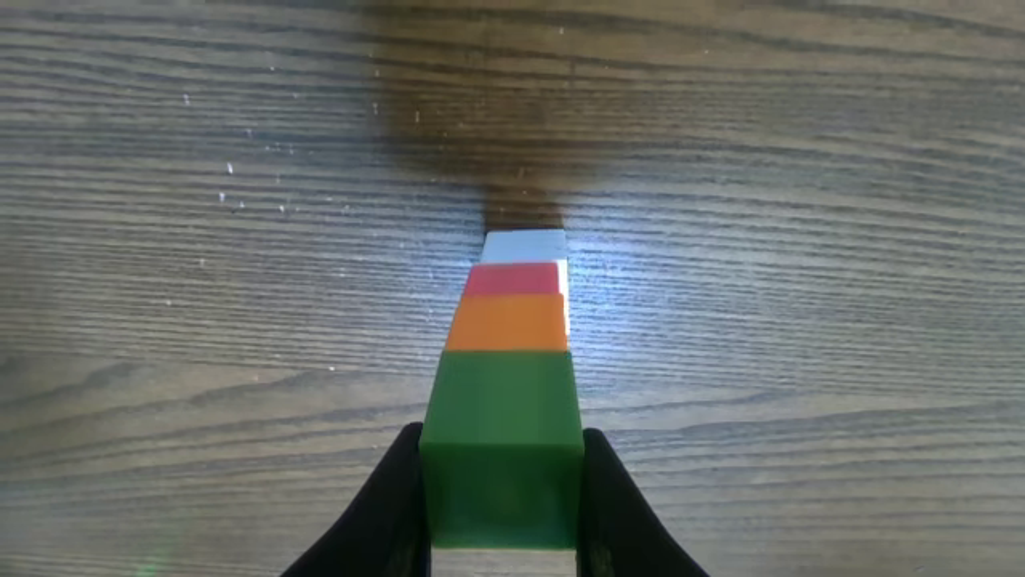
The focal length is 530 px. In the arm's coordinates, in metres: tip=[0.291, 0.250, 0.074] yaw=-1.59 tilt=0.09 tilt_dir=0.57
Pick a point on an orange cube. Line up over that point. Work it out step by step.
Orange cube: pixel (508, 322)
Going straight down, the gripper lands at: (511, 455)
Error right in the image ≈ -0.003 m
Error up in the image ≈ 0.015 m
Image right, in the arm's axes = (cos(yaw), sin(yaw)) = (cos(-1.59), sin(-1.59)) = (-0.019, -1.000)
Image up, in the arm's axes = (-sin(yaw), cos(yaw)) = (1.000, -0.019)
Move = error right · image right + error up · image up = -0.003 · (-0.019, -1.000) + 0.015 · (1.000, -0.019) = (0.015, 0.003) m
New position = tip + move = (0.291, 0.250) + (0.015, 0.003) = (0.306, 0.253) m
Distance to move = √(0.015² + 0.003²) = 0.015 m
Lined up to begin with (within 0.02 m)? 0.015 < 0.02, so yes
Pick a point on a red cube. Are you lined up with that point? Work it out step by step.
Red cube: pixel (516, 279)
Going straight down, the gripper lands at: (511, 455)
Error right in the image ≈ -0.002 m
Error up in the image ≈ 0.017 m
Image right, in the arm's axes = (cos(yaw), sin(yaw)) = (cos(-1.59), sin(-1.59)) = (-0.019, -1.000)
Image up, in the arm's axes = (-sin(yaw), cos(yaw)) = (1.000, -0.019)
Move = error right · image right + error up · image up = -0.002 · (-0.019, -1.000) + 0.017 · (1.000, -0.019) = (0.017, 0.002) m
New position = tip + move = (0.291, 0.250) + (0.017, 0.002) = (0.308, 0.252) m
Distance to move = √(0.017² + 0.002²) = 0.017 m
Lined up (within 0.02 m)? 0.017 < 0.02, so yes
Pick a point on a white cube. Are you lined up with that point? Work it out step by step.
White cube: pixel (527, 246)
Going straight down, the gripper lands at: (511, 455)
Error right in the image ≈ 0.000 m
Error up in the image ≈ 0.016 m
Image right, in the arm's axes = (cos(yaw), sin(yaw)) = (cos(-1.59), sin(-1.59)) = (-0.019, -1.000)
Image up, in the arm's axes = (-sin(yaw), cos(yaw)) = (1.000, -0.019)
Move = error right · image right + error up · image up = 0.000 · (-0.019, -1.000) + 0.016 · (1.000, -0.019) = (0.016, 0.000) m
New position = tip + move = (0.291, 0.250) + (0.016, 0.000) = (0.307, 0.250) m
Distance to move = √(0.016² + 0.000²) = 0.016 m
Lined up (within 0.02 m)? 0.016 < 0.02, so yes
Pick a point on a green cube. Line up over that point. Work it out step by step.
Green cube: pixel (500, 403)
Going straight down, the gripper lands at: (511, 455)
Error right in the image ≈ -0.002 m
Error up in the image ≈ 0.013 m
Image right, in the arm's axes = (cos(yaw), sin(yaw)) = (cos(-1.59), sin(-1.59)) = (-0.019, -1.000)
Image up, in the arm's axes = (-sin(yaw), cos(yaw)) = (1.000, -0.019)
Move = error right · image right + error up · image up = -0.002 · (-0.019, -1.000) + 0.013 · (1.000, -0.019) = (0.013, 0.002) m
New position = tip + move = (0.291, 0.250) + (0.013, 0.002) = (0.304, 0.252) m
Distance to move = √(0.013² + 0.002²) = 0.013 m
Lined up to begin with (within 0.02 m)? 0.013 < 0.02, so yes
